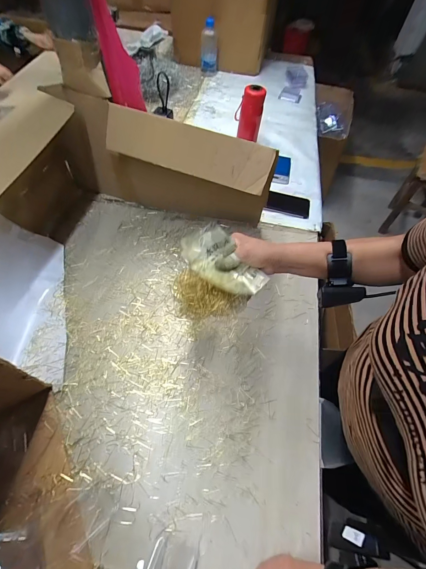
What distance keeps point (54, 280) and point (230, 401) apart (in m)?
0.490

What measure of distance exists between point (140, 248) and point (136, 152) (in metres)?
0.230

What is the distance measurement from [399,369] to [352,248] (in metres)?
0.226

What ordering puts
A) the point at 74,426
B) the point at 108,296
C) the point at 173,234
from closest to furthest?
the point at 74,426 → the point at 108,296 → the point at 173,234

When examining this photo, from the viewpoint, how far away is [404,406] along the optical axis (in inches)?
10.41

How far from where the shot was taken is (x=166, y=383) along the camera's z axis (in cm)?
55.6

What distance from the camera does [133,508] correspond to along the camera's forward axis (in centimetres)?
45.4

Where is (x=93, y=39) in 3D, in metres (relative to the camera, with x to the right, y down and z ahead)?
(-0.244, -0.499, 0.581)

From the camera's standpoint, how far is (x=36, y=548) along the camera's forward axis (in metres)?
0.409

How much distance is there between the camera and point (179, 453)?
49.3 cm

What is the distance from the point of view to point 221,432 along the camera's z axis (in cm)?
51.3

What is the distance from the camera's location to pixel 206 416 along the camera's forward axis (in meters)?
0.525

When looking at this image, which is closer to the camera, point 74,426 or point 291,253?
point 291,253

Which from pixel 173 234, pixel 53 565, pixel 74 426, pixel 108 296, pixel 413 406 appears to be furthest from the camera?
pixel 173 234

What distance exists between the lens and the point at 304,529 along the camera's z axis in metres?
0.443

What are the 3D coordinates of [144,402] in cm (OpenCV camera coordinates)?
(-13.1, 22.5, 53.6)

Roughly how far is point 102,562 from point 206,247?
0.498m

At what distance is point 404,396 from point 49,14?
0.837 m

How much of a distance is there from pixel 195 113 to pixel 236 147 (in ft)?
2.706

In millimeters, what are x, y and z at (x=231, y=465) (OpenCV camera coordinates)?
(32, 315, 489)

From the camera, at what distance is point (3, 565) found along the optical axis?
38.7 cm

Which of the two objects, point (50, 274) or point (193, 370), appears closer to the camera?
point (193, 370)

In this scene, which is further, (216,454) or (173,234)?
(173,234)
